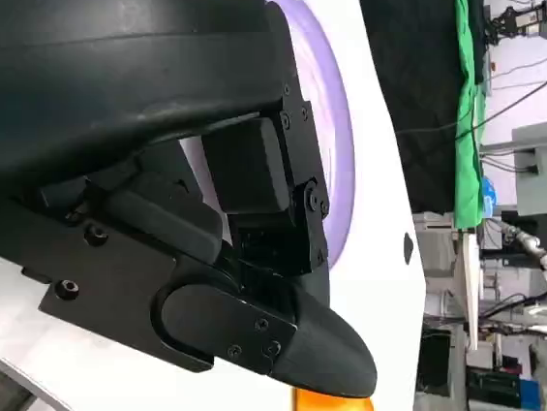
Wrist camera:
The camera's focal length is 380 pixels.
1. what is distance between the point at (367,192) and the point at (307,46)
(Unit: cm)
around 19.9 cm
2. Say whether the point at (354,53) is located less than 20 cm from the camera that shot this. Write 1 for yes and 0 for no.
0
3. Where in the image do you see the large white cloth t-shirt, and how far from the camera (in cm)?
not found
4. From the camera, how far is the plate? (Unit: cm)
around 33.1 cm
